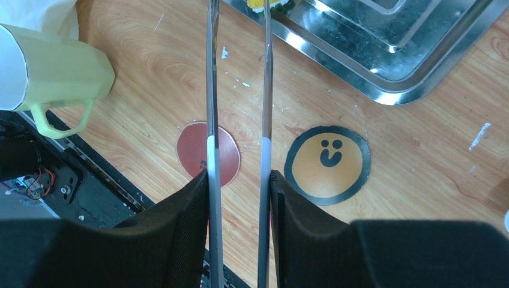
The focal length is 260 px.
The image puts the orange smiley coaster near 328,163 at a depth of 26.8 cm.
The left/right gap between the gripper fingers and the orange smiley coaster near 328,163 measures 8.5 cm right.
